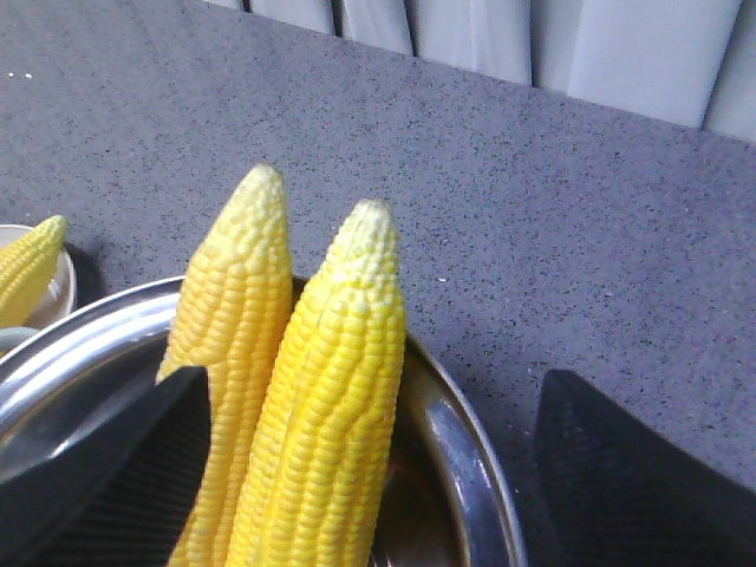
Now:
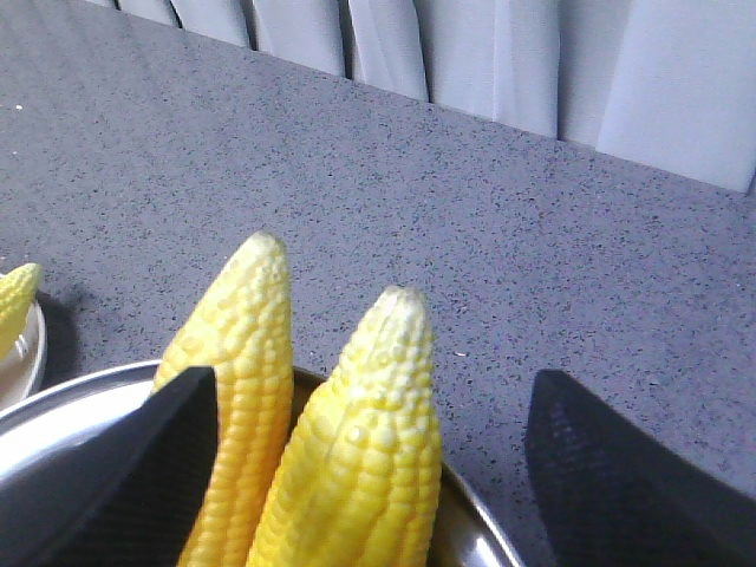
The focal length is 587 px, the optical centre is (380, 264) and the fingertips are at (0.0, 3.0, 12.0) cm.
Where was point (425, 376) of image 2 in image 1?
[391, 265]
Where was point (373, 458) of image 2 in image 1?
[351, 322]
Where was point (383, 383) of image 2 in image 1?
[358, 269]
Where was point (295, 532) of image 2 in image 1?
[296, 379]
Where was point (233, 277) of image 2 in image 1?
[242, 198]
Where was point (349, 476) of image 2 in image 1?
[334, 336]
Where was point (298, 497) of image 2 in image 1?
[297, 356]
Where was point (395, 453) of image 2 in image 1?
[367, 318]
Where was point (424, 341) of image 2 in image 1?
[389, 238]
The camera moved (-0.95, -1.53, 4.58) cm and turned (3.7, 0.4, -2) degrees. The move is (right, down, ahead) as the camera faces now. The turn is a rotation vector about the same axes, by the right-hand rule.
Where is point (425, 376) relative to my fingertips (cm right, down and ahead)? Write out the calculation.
Match in image 1: (391, 265)
Lens distortion: small
With the camera's turn undone = (391, 265) rotated by (-3.7, -0.4, 2) degrees = (386, 303)
Disparity in y = 303 - 376 = -73 px
Pixels from centre = 303 - 264 = 39 px
Depth = (focal length · move down - pixels from centre · move ahead) / disparity = (587 · (-1.53) - 39 · 4.58) / (-73) = (-898.11 - 178.62) / (-73) = -1076.73 / (-73) = 14.7 cm
Right of the camera = (x - centre x) · depth / focal length = (425 - 380) · 14.7 / 587 = 1.1 cm
Down from the camera = (y - centre y) · depth / focal length = (376 - 264) · 14.7 / 587 = 2.8 cm
Offset = (right, down, depth) - fingertips = (1.1, 2.8, 14.7) - (0.0, 3.0, 12.0) = (1.1, -0.2, 2.7) cm
Is that point where the fingertips would close? no
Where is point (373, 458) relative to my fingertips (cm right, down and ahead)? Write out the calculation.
Match in image 1: (351, 322)
Lens distortion: small
With the camera's turn undone = (351, 322) rotated by (-3.7, -0.4, 2) degrees = (344, 359)
Disparity in y = 359 - 458 = -99 px
Pixels from centre = 359 - 264 = 95 px
Depth = (focal length · move down - pixels from centre · move ahead) / disparity = (587 · (-1.53) - 95 · 4.58) / (-99) = (-898.11 - 435.1) / (-99) = -1333.21 / (-99) = 13.5 cm
Right of the camera = (x - centre x) · depth / focal length = (373 - 380) · 13.5 / 587 = -0.2 cm
Down from the camera = (y - centre y) · depth / focal length = (458 - 264) · 13.5 / 587 = 4.5 cm
Offset = (right, down, depth) - fingertips = (-0.2, 4.5, 13.5) - (0.0, 3.0, 12.0) = (-0.2, 1.5, 1.5) cm
Is that point where the fingertips would close? no
